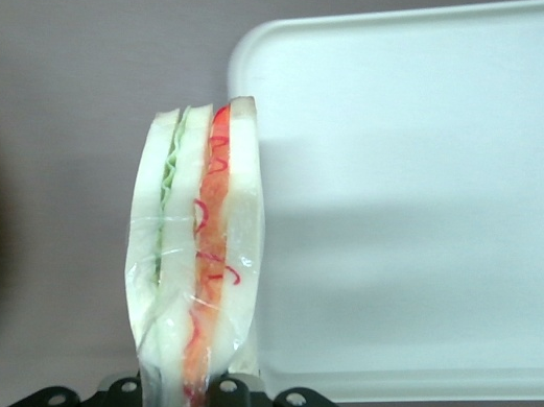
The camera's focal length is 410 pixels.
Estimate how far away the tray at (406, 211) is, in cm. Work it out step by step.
True size ≈ 26.9 cm
Opposite edges: (389, 13), (392, 401)
Apparent size = √((392 − 389)² + (401 − 13)²) = 388 px
Distance = focal length × true size ÷ apparent size = 410 × 26.9 ÷ 388 = 28.4 cm
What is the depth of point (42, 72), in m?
0.275
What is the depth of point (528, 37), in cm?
24.9
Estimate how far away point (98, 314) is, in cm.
30.7
